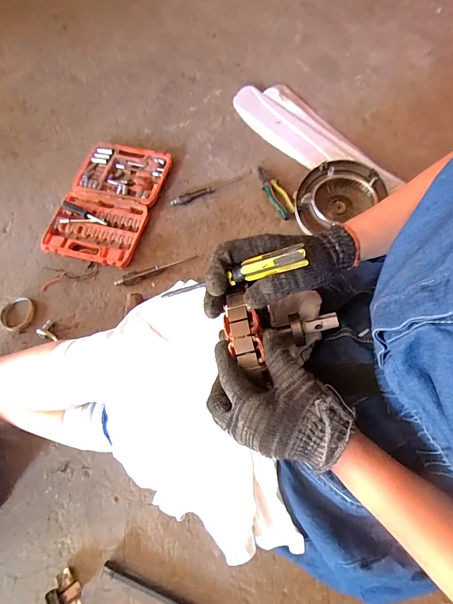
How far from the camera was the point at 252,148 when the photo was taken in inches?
38.58

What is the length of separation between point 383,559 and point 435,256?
28.5cm

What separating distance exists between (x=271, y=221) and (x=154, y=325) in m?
0.54

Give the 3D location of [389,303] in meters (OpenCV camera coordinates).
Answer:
(0.117, 0.001, 0.239)

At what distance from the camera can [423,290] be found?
0.21m

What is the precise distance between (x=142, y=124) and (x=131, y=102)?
112 mm

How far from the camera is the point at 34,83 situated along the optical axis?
3.500 ft

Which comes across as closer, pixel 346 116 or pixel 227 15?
pixel 346 116

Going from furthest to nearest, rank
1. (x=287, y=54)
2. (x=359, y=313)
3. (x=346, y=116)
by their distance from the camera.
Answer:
1. (x=287, y=54)
2. (x=346, y=116)
3. (x=359, y=313)

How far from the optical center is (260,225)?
0.89 metres

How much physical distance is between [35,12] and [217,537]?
5.293 feet

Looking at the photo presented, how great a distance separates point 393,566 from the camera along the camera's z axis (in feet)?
1.00

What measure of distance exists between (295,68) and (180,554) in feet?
4.55

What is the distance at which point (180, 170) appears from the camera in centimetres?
94.5

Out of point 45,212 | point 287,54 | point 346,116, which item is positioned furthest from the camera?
point 287,54

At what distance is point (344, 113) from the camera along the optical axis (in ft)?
3.42

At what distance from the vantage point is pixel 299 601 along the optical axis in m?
0.59

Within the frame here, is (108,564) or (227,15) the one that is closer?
(108,564)

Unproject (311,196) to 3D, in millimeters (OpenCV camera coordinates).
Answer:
(205, -255, 803)

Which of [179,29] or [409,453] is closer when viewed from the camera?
[409,453]

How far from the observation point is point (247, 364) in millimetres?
319

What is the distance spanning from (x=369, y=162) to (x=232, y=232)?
0.43 m

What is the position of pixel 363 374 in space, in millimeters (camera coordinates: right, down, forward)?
(135, 72, 330)
